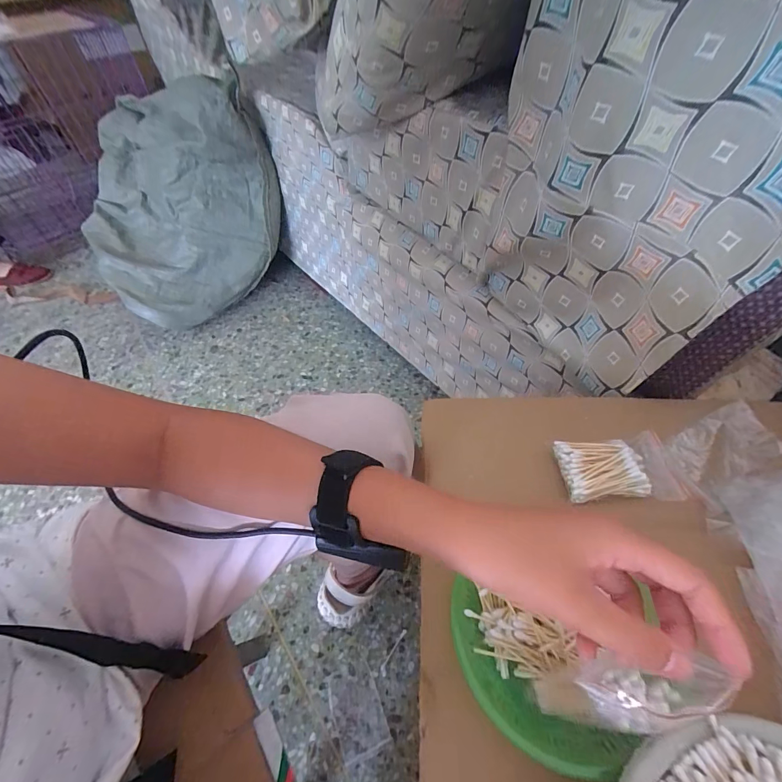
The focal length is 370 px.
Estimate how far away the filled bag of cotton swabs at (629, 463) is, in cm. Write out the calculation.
Endpoints: (561, 476), (677, 471)
Physical size ≈ 11.7 cm
Size in pixels = √((677 − 561)² + (476 − 471)²) = 116 px
Distance from the camera = focal length × physical size ÷ size in pixels = 370 × 11.7 ÷ 116 = 37.3 cm
